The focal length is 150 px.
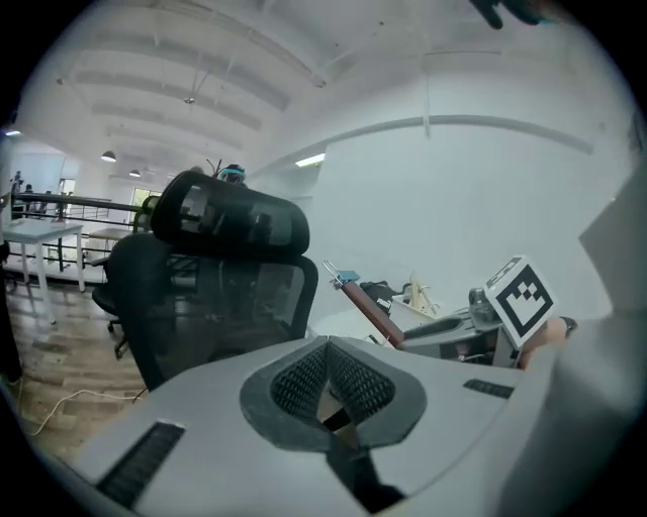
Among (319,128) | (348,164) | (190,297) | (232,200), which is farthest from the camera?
(319,128)

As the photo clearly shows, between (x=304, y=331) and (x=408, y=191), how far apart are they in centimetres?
100.4

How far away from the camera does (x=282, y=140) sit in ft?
6.750

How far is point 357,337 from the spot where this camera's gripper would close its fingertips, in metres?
0.525

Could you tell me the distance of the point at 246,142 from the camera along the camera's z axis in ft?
11.609

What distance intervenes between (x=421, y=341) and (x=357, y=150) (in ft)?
4.809

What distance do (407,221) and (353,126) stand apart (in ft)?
3.465

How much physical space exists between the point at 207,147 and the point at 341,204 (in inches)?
212.51

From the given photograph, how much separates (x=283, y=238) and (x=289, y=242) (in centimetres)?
2.0

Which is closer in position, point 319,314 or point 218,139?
point 319,314

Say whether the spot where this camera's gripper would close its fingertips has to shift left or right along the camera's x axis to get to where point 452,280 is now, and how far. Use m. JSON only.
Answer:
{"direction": "right", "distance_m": 0.678}

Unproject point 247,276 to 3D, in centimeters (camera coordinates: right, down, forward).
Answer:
(-19.7, 4.0, 35.2)

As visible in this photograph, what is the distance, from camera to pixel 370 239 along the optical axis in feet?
3.450

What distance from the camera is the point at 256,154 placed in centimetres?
284.9

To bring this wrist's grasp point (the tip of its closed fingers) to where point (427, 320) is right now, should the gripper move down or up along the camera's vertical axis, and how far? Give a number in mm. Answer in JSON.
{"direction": "down", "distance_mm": 103}

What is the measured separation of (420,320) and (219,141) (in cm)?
607.7

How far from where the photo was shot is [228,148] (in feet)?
12.483

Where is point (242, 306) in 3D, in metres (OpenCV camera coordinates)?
(-0.208, 0.114, 0.339)

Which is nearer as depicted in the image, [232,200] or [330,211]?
[232,200]

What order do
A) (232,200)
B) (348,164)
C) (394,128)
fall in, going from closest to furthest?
(232,200), (394,128), (348,164)

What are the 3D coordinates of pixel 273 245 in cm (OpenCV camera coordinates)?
(-13.6, -3.6, 37.6)

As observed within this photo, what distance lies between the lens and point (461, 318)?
168 millimetres

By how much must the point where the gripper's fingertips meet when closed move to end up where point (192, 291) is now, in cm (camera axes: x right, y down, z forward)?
(-28.6, 1.2, 14.4)

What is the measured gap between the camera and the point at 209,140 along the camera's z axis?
3.234m

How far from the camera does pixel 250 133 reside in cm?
317.6

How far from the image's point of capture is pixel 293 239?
1.302ft
